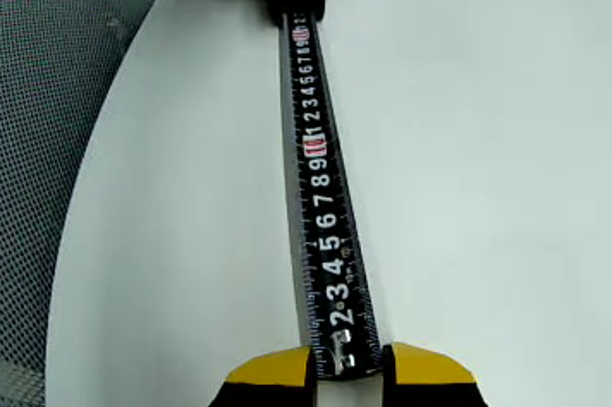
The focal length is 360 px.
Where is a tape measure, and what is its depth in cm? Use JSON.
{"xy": [344, 342], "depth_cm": 11.4}
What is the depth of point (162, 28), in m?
0.26
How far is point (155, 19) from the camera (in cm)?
27.1
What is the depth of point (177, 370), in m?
0.12
